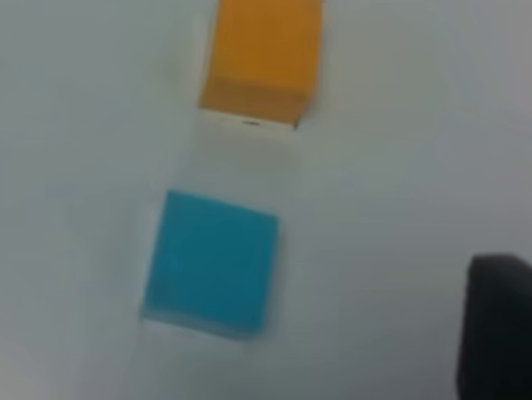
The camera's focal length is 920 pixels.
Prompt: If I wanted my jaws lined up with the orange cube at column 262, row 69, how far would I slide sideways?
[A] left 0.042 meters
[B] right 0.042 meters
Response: B

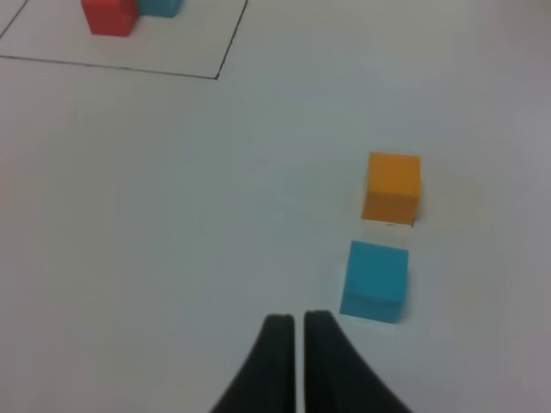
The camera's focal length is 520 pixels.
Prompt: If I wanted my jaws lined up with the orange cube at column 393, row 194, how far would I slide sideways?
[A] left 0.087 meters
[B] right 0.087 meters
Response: B

